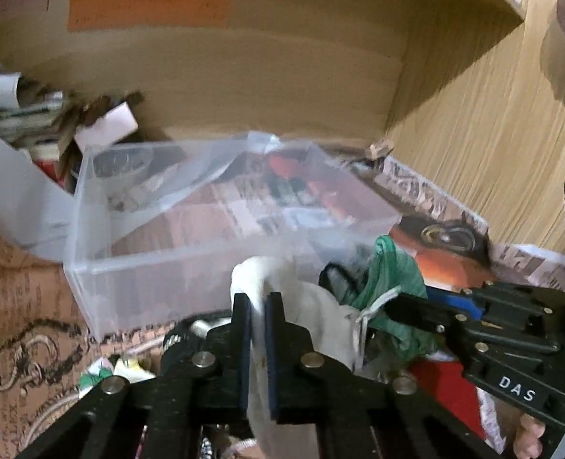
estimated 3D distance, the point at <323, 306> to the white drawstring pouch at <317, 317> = 0.4 inches
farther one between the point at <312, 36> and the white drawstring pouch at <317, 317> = the point at <312, 36>
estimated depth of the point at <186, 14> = 11.1 inches
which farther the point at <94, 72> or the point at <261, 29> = the point at <261, 29>
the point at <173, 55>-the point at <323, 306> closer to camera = the point at <323, 306>
